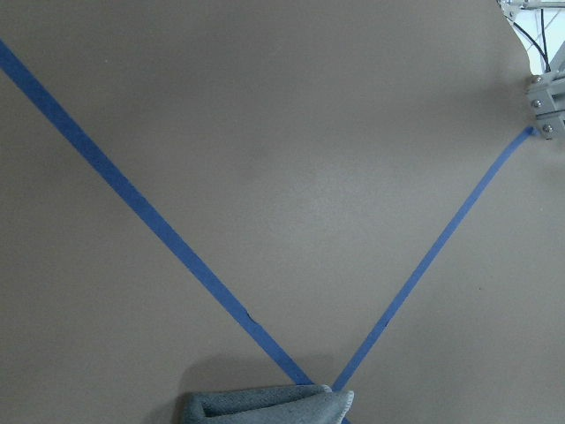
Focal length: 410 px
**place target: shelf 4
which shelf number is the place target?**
shelf 4

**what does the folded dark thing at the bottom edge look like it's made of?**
some kind of fabric

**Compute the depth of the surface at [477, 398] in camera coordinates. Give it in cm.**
about 40.0 cm

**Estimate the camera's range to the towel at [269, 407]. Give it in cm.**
about 27.8 cm

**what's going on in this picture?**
a plain grey-brown surface has two blue lines running toward a folded dark cloth-like item at the bottom edge, with part of some metal hardware in the top right corner.

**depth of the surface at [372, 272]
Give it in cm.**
about 33.8 cm

